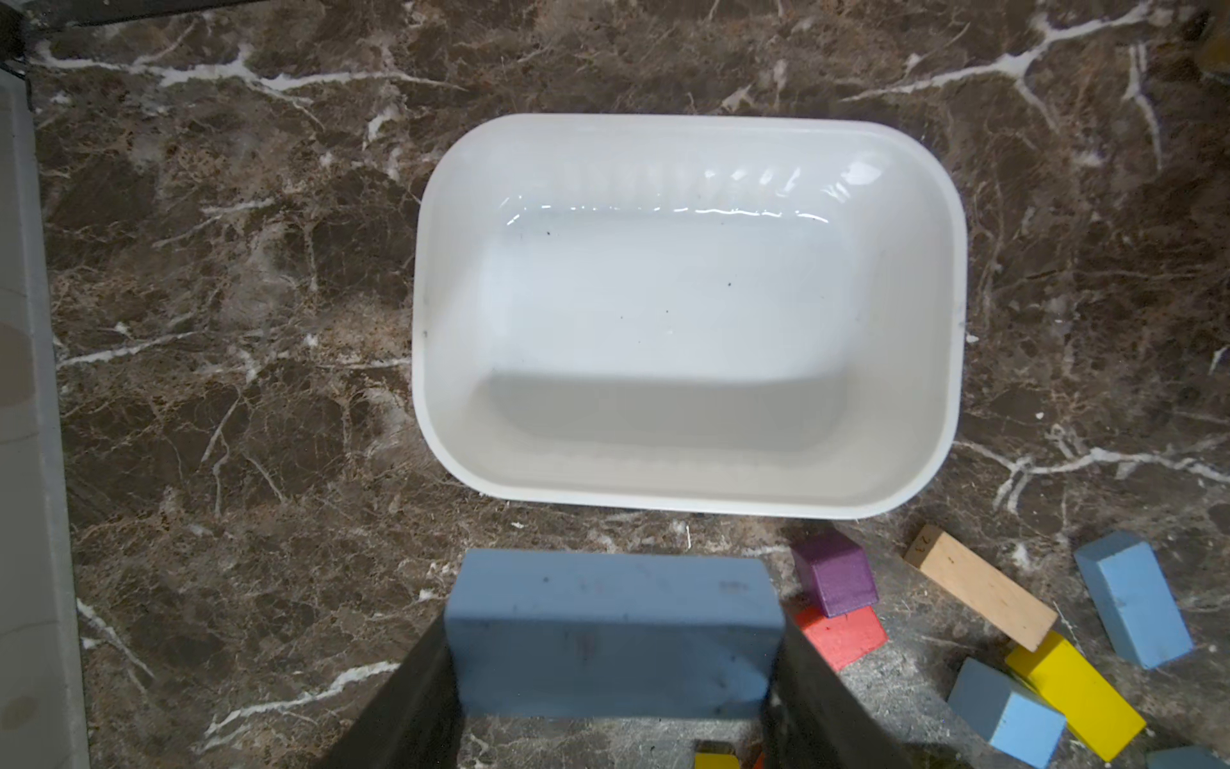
Which of the light blue block at [578, 634] or the white dish at [689, 289] would leave more free room in a box after being packed? -> the light blue block
If the only one of the light blue block at [578, 634] and the light blue brick at [997, 706] left unmoved is the one nearest the lens, is the light blue block at [578, 634] left unmoved? -> yes
If the photo were rotated 180 degrees, would the light blue brick at [997, 706] be to the right or left of the light blue block at [578, 634]? -> left
If a person looks straight into the lens, is the light blue block at [578, 634] on their right side relative to the light blue brick at [997, 706]? -> yes
